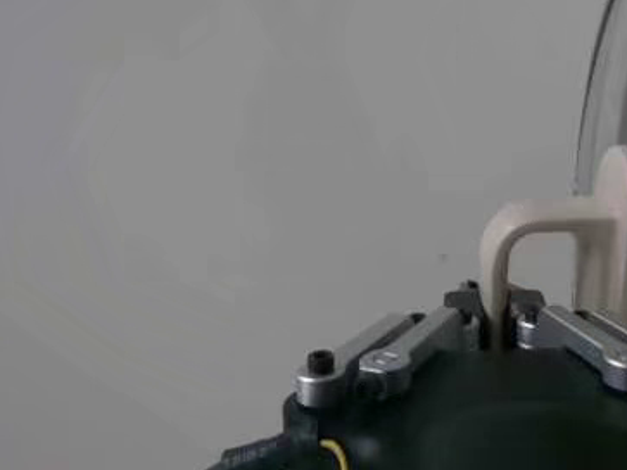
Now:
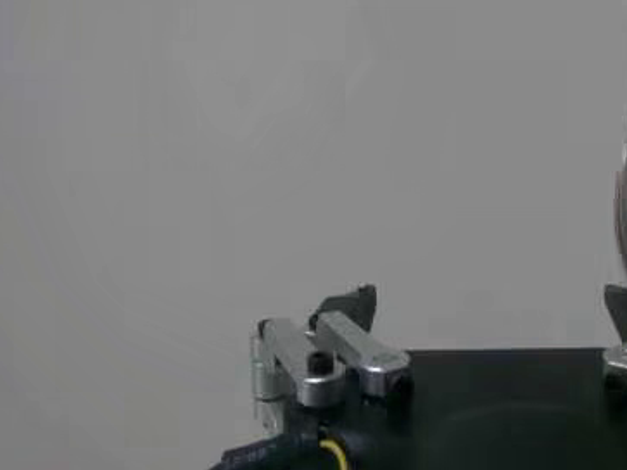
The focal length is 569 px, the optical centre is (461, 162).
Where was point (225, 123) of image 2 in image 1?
[215, 432]
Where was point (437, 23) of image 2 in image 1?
[381, 246]
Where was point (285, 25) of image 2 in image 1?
[232, 313]
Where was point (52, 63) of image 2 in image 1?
[27, 444]
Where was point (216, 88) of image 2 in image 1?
[193, 403]
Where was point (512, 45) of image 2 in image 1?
[467, 235]
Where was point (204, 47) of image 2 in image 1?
[164, 368]
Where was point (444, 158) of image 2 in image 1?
hidden
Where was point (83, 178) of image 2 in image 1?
out of view
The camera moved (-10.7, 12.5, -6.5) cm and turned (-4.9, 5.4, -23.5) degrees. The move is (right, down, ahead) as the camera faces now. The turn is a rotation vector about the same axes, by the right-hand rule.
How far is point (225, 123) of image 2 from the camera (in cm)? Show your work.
In image 1: (215, 432)
Lens distortion: small
Without the rotation = (215, 432) rotated by (4.9, -5.4, 23.5) degrees = (76, 256)
Disparity in x = 76 - 225 = -149 px
Pixels from centre = 76 - 461 = -385 px
Depth = (focal length * move right - pixels from centre * move ahead) / disparity = (569 * (-10.7) - (-385) * (-6.5)) / (-149) = (-6088.3 - 2502.5) / (-149) = -8590.8 / (-149) = 57.7 cm
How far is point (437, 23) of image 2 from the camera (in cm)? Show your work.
In image 1: (381, 246)
Lens distortion: small
Without the rotation = (381, 246) rotated by (4.9, -5.4, 23.5) degrees = (310, 149)
Disparity in x = 310 - 437 = -127 px
Pixels from centre = 310 - 461 = -151 px
Depth = (focal length * move right - pixels from centre * move ahead) / disparity = (569 * (-10.7) - (-151) * (-6.5)) / (-127) = (-6088.3 - 981.5) / (-127) = -7069.8 / (-127) = 55.7 cm
